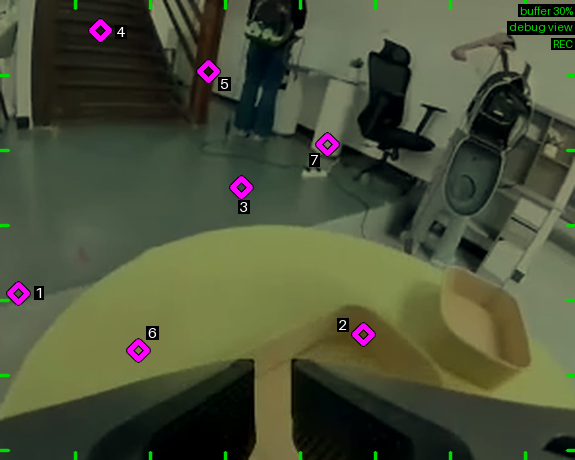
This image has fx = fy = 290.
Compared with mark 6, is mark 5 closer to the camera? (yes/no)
No

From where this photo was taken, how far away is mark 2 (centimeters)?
26.8

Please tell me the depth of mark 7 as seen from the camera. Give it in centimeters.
255.1

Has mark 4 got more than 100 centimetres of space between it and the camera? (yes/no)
Yes

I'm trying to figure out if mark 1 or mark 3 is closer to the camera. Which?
mark 1

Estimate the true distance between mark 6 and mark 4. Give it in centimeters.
342.8

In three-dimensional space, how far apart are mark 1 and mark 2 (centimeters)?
88.0

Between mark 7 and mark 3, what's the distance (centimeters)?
127.6

